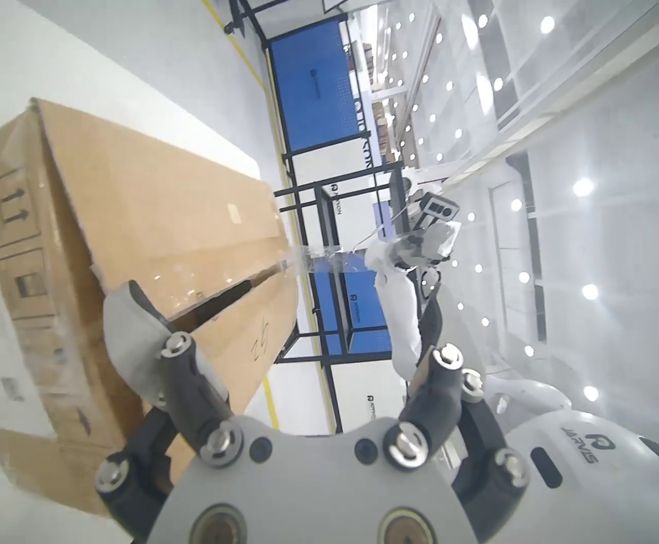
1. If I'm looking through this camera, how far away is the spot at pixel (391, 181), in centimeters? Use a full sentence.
The distance between the lens and the spot at pixel (391, 181) is 107.2 cm.
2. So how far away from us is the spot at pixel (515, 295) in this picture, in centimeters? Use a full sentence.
From where the picture was taken, the spot at pixel (515, 295) is about 430.4 cm away.
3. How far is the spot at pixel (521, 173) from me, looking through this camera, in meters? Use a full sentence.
The estimated depth of the spot at pixel (521, 173) from the camera is 3.945 m.
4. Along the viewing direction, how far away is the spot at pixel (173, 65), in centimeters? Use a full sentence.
The z-distance from the camera to the spot at pixel (173, 65) is 136.1 cm.
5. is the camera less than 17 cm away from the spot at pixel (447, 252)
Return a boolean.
false
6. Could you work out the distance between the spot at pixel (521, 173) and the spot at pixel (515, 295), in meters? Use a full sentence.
The vector from the spot at pixel (521, 173) to the spot at pixel (515, 295) has a length of 2.118 m.
